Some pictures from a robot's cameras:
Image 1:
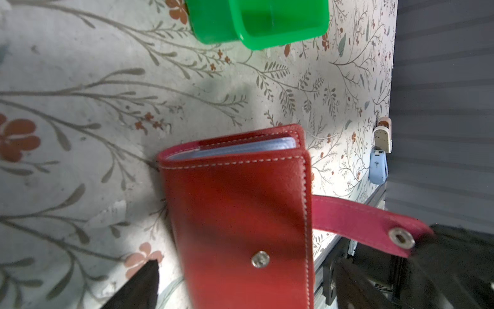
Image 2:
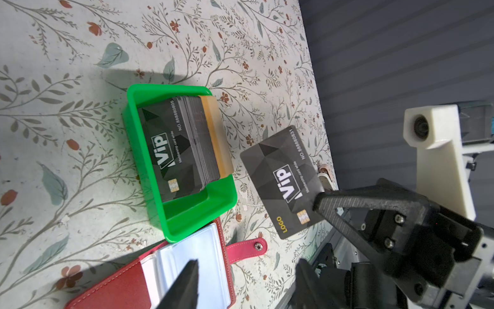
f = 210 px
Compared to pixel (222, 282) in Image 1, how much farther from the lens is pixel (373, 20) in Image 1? 0.237 m.
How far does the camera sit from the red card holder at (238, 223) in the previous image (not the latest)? 0.102 m.
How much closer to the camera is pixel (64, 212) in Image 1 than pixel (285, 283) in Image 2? 0.284 m.
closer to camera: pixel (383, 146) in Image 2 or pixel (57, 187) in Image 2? Pixel (57, 187) in Image 2.
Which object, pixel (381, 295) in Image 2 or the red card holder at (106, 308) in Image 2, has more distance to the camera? Pixel (381, 295) in Image 2.
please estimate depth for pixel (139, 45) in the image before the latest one 0.097 m.
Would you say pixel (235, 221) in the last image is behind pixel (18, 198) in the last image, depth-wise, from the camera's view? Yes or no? Yes.
